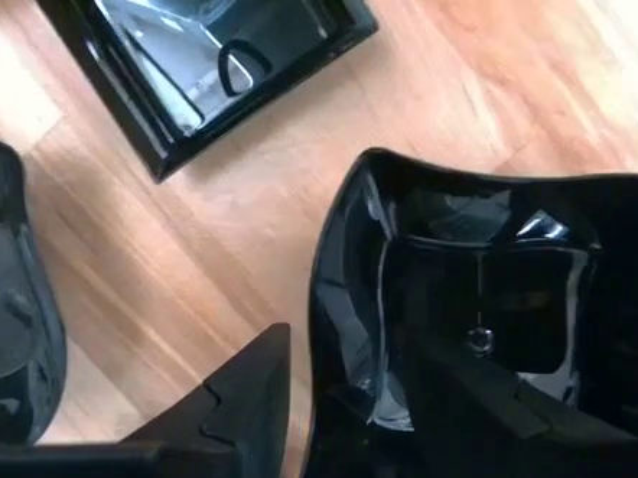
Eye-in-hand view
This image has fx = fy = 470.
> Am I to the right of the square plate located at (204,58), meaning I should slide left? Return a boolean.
true
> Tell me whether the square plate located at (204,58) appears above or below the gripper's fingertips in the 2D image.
above
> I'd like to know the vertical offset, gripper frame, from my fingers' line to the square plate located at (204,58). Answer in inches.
up 2.4 in
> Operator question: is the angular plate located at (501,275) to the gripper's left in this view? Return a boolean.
false
